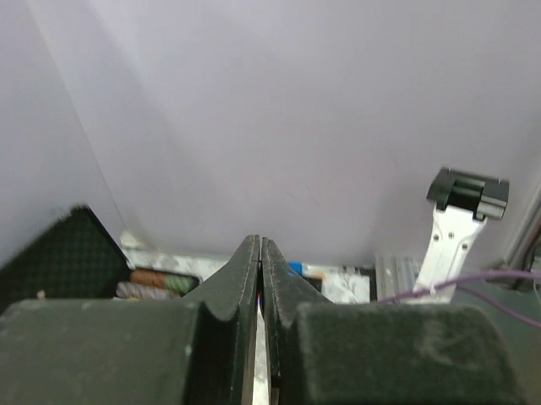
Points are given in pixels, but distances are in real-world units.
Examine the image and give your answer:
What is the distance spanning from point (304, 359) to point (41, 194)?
847 mm

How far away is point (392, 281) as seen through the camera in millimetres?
786

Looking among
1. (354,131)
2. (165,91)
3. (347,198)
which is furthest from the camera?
(347,198)

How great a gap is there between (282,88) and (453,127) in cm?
31.7

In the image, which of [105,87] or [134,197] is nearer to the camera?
[105,87]

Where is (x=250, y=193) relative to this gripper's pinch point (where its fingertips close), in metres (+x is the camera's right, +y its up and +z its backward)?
(-0.030, 0.046, -0.643)

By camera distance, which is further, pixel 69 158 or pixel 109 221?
pixel 109 221

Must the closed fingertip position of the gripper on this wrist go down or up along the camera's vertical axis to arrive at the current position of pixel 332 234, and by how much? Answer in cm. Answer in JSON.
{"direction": "down", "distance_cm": 5.4}

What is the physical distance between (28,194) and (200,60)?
45.8cm

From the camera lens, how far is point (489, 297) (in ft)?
2.370

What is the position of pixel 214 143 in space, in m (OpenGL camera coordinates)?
(-0.109, 0.136, -0.729)

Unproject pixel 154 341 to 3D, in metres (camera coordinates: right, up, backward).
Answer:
(-0.010, -0.013, -0.031)

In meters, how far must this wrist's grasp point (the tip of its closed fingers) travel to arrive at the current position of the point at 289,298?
0.070

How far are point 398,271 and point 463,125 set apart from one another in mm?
376

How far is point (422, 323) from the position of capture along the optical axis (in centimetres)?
3.2

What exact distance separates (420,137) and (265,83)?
305 millimetres

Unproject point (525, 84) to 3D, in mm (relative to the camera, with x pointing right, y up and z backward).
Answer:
(421, 195, -528)

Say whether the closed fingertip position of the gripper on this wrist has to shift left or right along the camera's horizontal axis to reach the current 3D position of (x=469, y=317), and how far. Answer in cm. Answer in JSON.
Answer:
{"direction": "right", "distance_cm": 2.2}

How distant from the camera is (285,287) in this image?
0.290 feet

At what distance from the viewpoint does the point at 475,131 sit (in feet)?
1.932

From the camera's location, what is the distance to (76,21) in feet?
2.123

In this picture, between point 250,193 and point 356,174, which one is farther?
point 250,193

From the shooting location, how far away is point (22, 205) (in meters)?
0.678

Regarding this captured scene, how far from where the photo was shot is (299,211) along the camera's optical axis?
0.790m

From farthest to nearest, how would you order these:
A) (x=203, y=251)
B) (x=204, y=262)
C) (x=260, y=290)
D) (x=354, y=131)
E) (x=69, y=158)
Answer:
(x=203, y=251) > (x=204, y=262) > (x=69, y=158) > (x=354, y=131) > (x=260, y=290)

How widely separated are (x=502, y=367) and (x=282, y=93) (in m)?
0.629

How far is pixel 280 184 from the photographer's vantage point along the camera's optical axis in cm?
75.4
